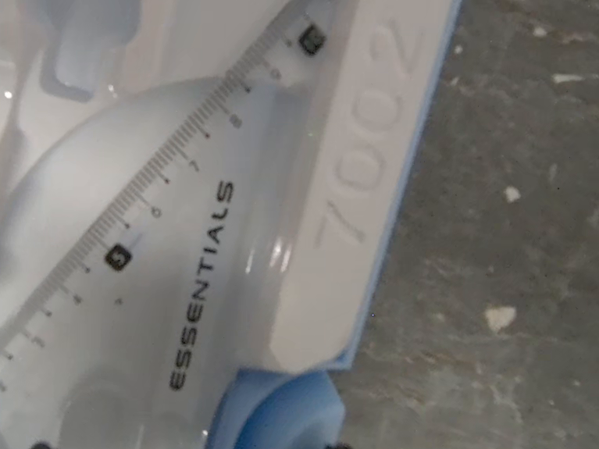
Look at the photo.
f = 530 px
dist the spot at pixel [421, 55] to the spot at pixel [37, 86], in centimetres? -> About 6.1 cm, straight-line.
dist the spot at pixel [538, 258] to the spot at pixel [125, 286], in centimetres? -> About 9.7 cm, straight-line.
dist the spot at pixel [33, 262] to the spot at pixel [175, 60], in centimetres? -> About 3.9 cm, straight-line.
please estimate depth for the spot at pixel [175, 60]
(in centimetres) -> Close to 7.8 cm.
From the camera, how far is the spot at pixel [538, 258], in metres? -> 0.136 m, roughly.
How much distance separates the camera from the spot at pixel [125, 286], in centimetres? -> It's 8.7 cm away.
